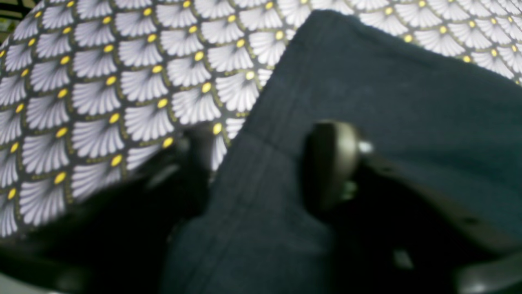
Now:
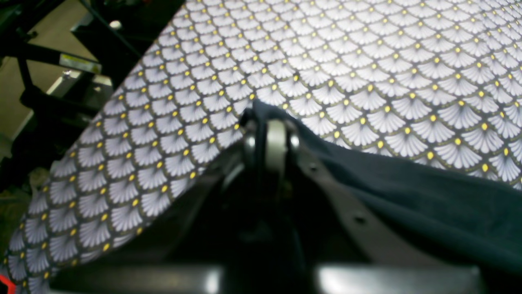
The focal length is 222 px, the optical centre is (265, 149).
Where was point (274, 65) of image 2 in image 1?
[229, 79]
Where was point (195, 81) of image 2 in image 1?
[77, 80]
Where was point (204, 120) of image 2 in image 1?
[61, 176]
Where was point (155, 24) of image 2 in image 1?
out of view
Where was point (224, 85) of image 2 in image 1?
[125, 103]
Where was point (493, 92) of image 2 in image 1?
out of view
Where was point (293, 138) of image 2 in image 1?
moved
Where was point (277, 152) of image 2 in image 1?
moved
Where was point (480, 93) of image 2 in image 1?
out of view
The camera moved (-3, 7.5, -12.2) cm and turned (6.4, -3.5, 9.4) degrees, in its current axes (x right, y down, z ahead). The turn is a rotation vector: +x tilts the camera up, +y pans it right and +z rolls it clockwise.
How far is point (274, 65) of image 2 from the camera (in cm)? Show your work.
Same point in image 1: (229, 79)
Lens distortion: small
Corrected for the turn = (229, 79) rotated by (-6.4, 3.5, -9.4) degrees = (235, 111)
Parallax in y = 111 - 65 = 46 px
Pixels from centre = 111 - 149 = -38 px
Depth = (focal length * move down - pixels from centre * move ahead) / parallax = (222 * 7.5 - (-38) * (-12.2)) / 46 = (1665 - 463.6) / 46 = 1201.4 / 46 = 26.1 cm
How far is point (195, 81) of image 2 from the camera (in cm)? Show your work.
Same point in image 1: (77, 80)
Lens distortion: small
Corrected for the turn = (77, 80) rotated by (-6.4, 3.5, -9.4) degrees = (96, 137)
Parallax in x = 96 - 195 = -99 px
Pixels from centre = 96 - 265 = -169 px
Depth = (focal length * move right - pixels from centre * move ahead) / parallax = (222 * (-3) - (-169) * (-12.2)) / (-99) = (-666 - 2061.8) / (-99) = -2727.8 / (-99) = 27.6 cm
